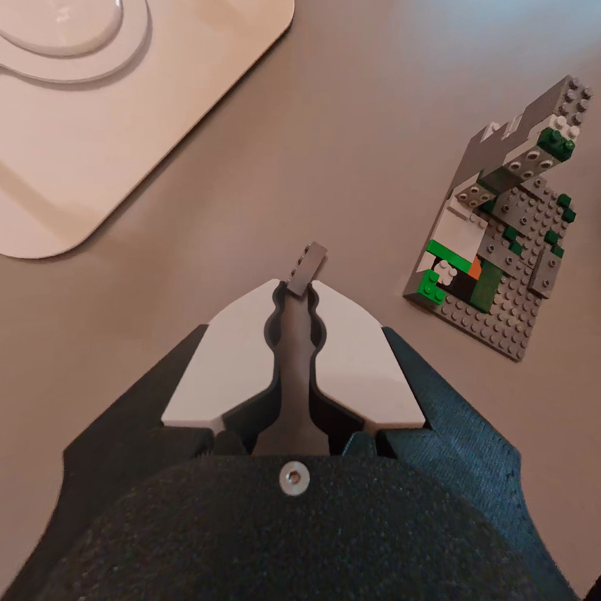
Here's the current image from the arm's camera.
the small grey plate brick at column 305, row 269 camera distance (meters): 0.147
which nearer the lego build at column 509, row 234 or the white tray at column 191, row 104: white tray
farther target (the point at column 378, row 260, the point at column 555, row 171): point at column 555, row 171
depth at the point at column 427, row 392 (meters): 0.072
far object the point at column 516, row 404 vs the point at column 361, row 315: point at column 516, row 404
